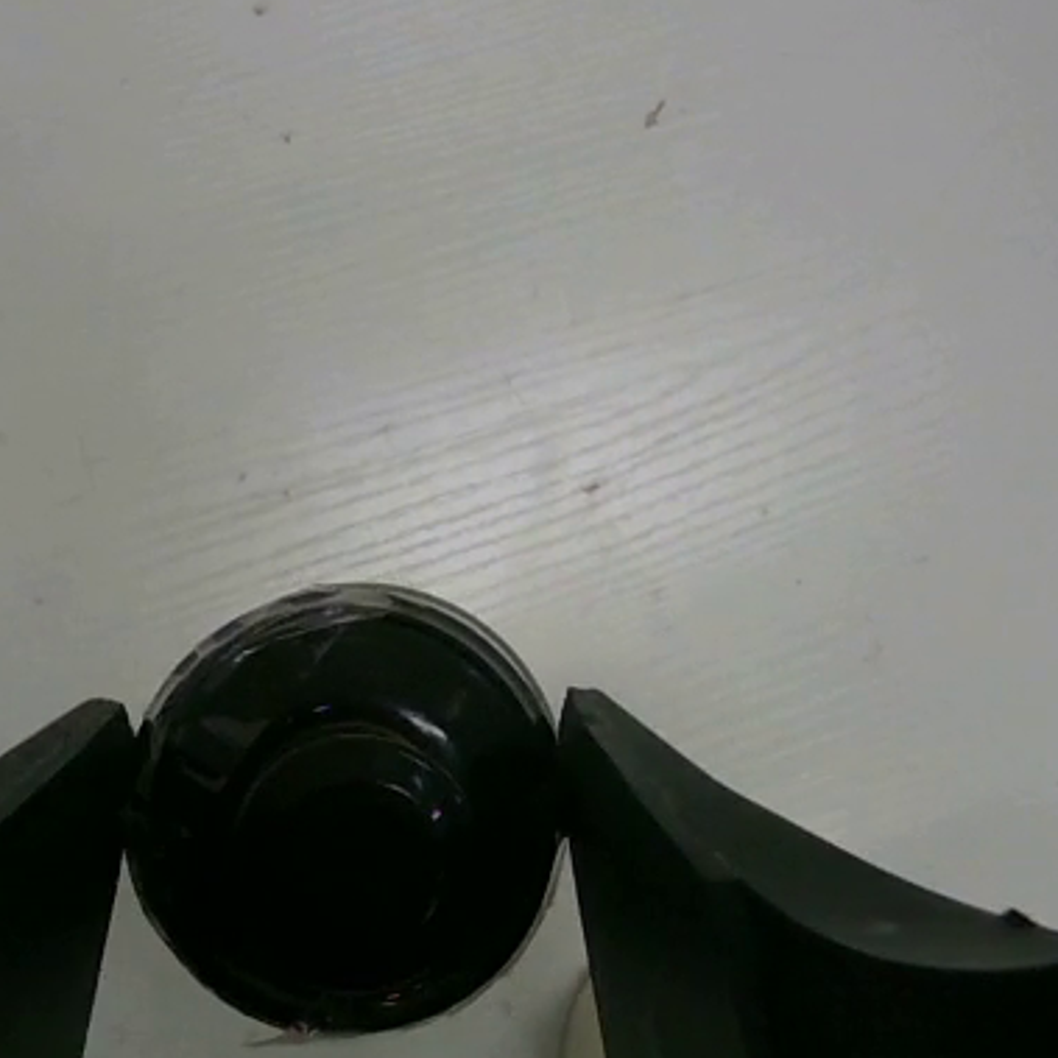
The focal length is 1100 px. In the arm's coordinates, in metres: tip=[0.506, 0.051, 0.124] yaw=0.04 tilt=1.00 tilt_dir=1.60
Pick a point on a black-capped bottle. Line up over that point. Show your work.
Black-capped bottle: pixel (344, 863)
Where the gripper would land: (345, 721)
Gap right in the picture ≈ 0.000 m
Gap up in the picture ≈ -0.016 m
Picture right, in the arm's axes = (cos(yaw), sin(yaw)) = (cos(0.04), sin(0.04)) = (0.999, 0.040)
Picture up, in the arm's axes = (-sin(yaw), cos(yaw)) = (-0.040, 0.999)
Move = gap right * picture right + gap up * picture up = 0.000 * (0.999, 0.040) + (-0.016) * (-0.040, 0.999) = (0.001, -0.016) m
Target = tip + move = (0.506, 0.051) + (0.001, -0.016) = (0.507, 0.035) m
Length of the move = sqrt(0.001^2 + (-0.016)^2) = 0.016 m
Lined up already (within 0.02 m)? 0.016 < 0.02, so yes
